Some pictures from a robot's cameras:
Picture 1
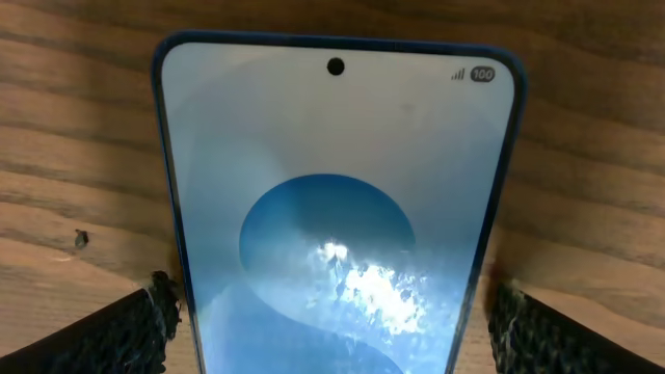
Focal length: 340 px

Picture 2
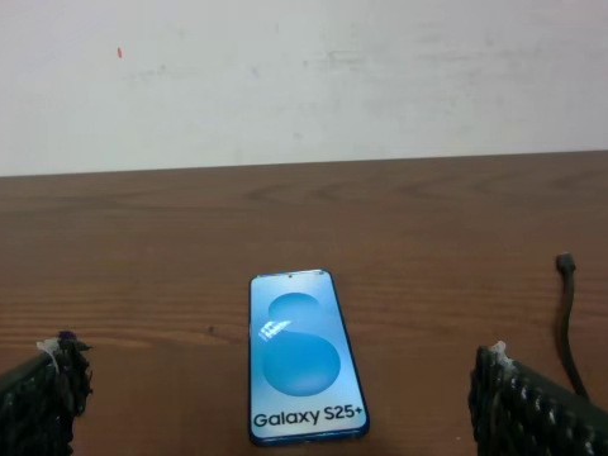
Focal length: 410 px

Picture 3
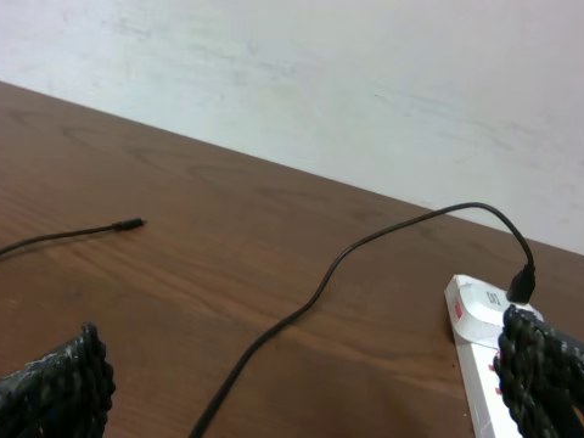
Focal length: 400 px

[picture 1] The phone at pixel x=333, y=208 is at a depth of 7.8 centimetres.
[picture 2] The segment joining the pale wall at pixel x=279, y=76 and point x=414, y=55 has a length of 17.9 centimetres.
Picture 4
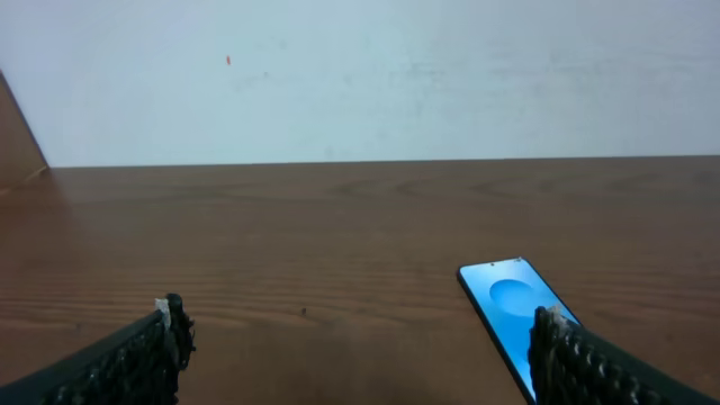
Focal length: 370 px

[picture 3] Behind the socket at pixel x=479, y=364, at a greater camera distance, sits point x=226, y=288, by 4.8 centimetres.
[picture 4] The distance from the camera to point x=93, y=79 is 55.5 centimetres.
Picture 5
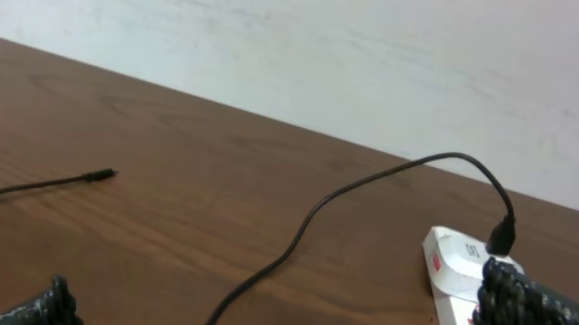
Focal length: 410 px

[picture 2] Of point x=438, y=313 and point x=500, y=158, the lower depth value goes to point x=438, y=313.
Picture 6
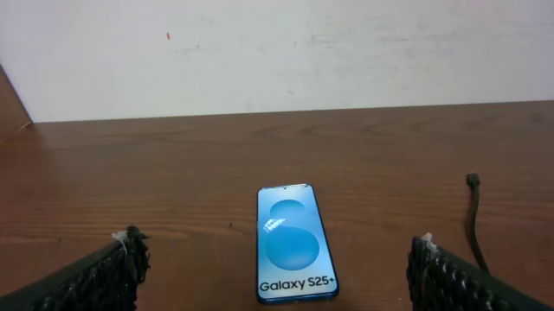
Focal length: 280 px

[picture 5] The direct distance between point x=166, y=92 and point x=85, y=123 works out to 15.8 centimetres.
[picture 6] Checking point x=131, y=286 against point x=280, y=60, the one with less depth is point x=131, y=286.
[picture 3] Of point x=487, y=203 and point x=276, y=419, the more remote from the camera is point x=487, y=203.
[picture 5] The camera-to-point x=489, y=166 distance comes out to 61.0 centimetres.
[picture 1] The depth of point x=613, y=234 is 8.7 centimetres.
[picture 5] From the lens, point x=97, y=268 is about 29.9 centimetres away.
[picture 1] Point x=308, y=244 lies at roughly 8.2 centimetres from the camera.
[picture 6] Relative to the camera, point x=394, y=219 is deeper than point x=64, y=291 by 26.4 centimetres.
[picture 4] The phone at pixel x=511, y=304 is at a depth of 31.9 centimetres.
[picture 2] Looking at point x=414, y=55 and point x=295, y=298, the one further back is point x=414, y=55.
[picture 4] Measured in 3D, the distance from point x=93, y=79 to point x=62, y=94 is 6.3 centimetres.
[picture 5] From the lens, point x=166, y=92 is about 61.2 centimetres away.
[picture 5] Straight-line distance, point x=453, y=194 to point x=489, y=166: 10.1 centimetres.
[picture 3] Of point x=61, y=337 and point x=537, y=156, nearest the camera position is point x=61, y=337.
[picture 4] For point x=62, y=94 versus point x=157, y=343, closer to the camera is point x=157, y=343.
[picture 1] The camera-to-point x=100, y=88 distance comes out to 7.7 centimetres.
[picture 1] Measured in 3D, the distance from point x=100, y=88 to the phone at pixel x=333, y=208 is 6.0 centimetres.
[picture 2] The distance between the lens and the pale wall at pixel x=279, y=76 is 54.7 centimetres.
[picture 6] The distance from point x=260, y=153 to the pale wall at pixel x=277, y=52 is 21.5 centimetres.
